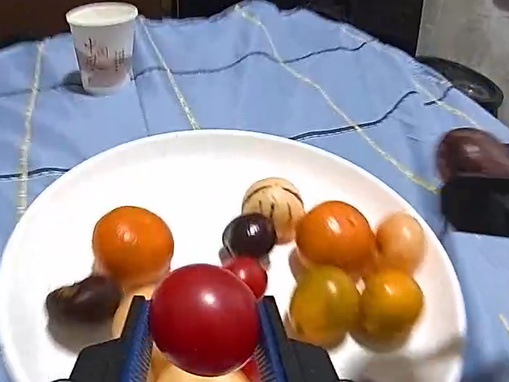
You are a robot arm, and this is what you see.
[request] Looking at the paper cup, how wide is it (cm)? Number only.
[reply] 6.0
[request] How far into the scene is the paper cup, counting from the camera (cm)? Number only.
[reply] 40.4
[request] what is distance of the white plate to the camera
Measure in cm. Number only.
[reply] 25.1
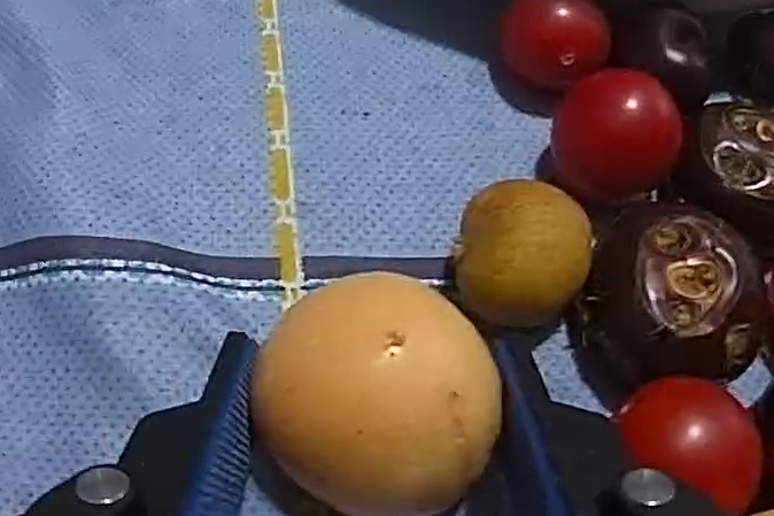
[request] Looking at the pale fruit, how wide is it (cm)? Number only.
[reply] 4.0
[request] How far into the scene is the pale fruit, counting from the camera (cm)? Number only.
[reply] 9.5
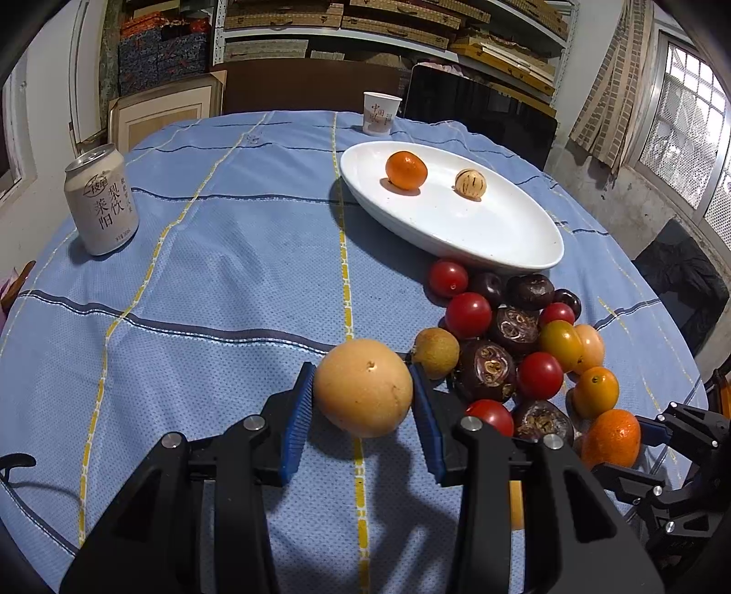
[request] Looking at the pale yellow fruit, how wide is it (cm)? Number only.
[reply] 3.9
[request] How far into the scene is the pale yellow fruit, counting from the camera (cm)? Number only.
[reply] 9.4
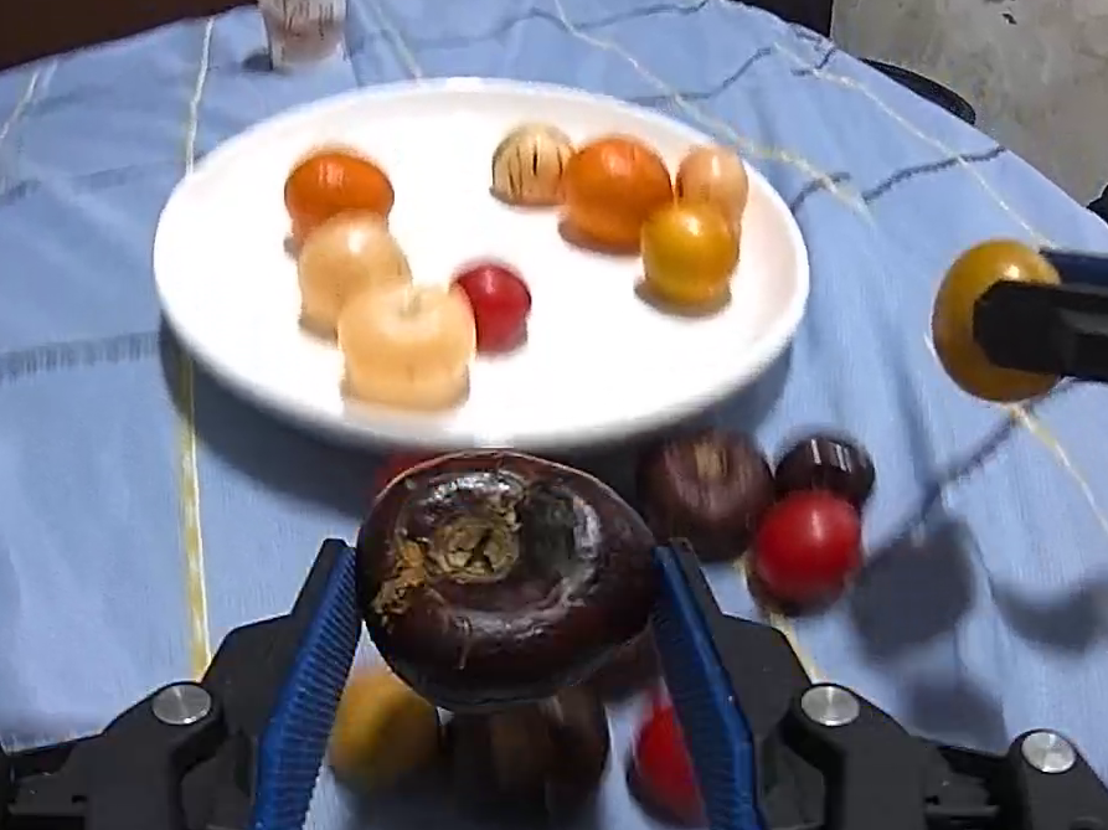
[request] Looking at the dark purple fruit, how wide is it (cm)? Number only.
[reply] 4.4
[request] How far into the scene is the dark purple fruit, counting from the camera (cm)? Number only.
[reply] 10.8
